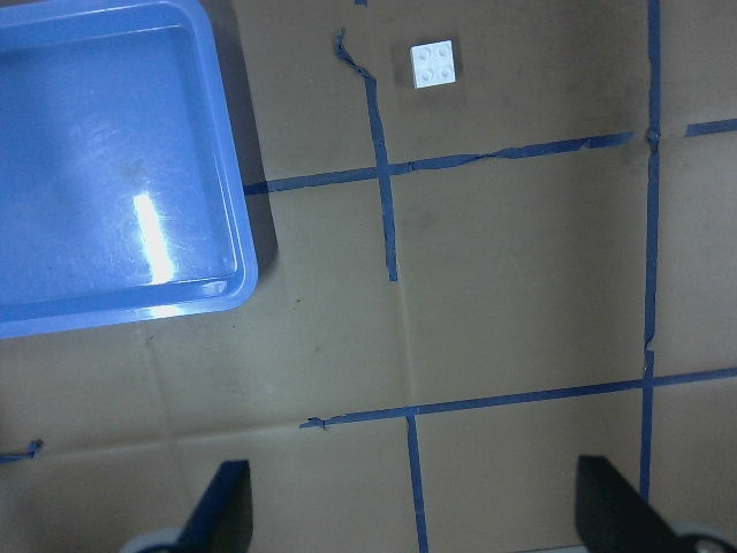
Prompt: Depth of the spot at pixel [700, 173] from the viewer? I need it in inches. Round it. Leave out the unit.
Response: 19

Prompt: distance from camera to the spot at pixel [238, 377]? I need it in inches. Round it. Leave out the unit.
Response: 21

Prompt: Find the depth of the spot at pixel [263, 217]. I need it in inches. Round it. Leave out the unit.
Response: 19

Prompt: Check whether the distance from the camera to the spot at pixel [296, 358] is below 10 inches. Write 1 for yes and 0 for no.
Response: 0

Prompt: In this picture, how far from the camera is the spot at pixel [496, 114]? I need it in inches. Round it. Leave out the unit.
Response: 18

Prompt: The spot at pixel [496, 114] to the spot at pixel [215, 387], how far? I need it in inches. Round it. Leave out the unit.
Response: 14

